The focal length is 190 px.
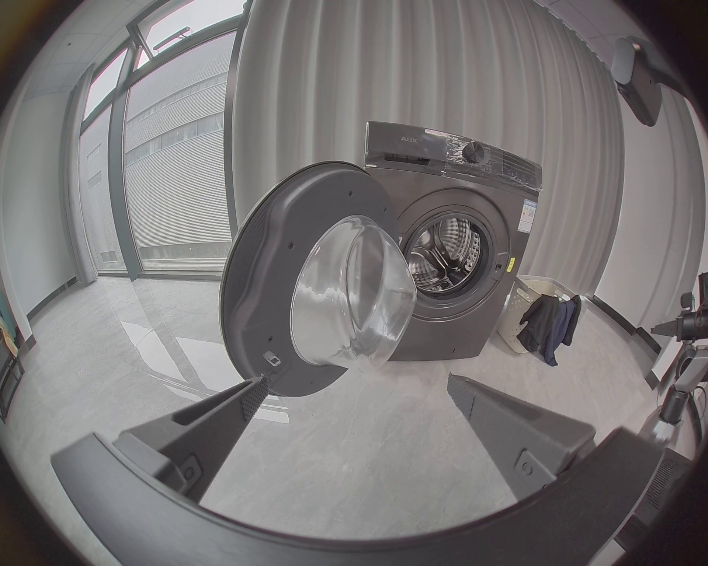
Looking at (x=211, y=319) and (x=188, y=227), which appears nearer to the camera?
(x=211, y=319)

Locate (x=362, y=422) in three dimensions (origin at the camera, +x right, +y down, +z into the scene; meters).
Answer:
(0.030, 0.461, 0.548)

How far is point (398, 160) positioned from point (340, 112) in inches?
26.21

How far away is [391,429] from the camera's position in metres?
0.527

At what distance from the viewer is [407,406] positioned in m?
0.602

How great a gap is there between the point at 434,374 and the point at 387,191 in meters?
0.722

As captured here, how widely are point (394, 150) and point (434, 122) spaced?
0.653 m

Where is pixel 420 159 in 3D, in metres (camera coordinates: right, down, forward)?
(0.175, -0.326, 0.436)

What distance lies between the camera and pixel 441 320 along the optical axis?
673 millimetres

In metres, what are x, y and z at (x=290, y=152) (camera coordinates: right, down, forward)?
(-0.333, -0.692, 0.863)

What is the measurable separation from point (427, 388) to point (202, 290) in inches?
62.31

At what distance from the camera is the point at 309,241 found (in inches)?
9.53

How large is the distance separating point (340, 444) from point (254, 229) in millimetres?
625

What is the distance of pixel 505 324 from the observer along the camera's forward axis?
880 millimetres

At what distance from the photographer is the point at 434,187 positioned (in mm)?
468

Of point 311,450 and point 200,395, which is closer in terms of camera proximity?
point 311,450

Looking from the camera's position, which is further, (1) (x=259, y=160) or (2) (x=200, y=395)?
(1) (x=259, y=160)

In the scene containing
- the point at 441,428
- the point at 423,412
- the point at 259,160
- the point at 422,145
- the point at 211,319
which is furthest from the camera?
the point at 211,319

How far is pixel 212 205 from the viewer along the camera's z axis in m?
1.113

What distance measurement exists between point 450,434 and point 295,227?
74.3 centimetres

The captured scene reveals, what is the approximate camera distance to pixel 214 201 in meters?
1.099

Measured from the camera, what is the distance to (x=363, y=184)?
297mm

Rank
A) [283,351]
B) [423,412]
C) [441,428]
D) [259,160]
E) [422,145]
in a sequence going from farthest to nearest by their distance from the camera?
[259,160], [423,412], [441,428], [422,145], [283,351]
